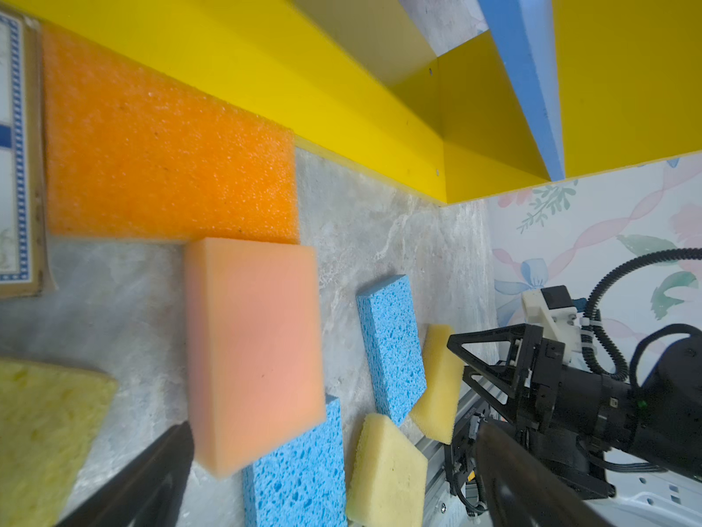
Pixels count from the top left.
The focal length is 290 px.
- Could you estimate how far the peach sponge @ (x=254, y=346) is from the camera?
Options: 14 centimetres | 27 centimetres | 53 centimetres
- 14 centimetres
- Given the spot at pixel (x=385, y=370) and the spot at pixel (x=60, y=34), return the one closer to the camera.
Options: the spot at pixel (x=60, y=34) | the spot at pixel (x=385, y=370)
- the spot at pixel (x=60, y=34)
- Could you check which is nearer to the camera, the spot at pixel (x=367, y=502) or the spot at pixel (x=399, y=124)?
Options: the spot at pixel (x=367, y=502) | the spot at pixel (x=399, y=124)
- the spot at pixel (x=367, y=502)
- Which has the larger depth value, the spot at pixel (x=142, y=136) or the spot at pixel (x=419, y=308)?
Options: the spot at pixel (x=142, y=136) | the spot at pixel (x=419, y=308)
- the spot at pixel (x=419, y=308)
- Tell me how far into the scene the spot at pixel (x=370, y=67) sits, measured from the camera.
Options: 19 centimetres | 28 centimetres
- 28 centimetres
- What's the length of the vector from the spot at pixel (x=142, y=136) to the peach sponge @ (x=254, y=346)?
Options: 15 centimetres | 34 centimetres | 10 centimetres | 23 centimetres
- 10 centimetres
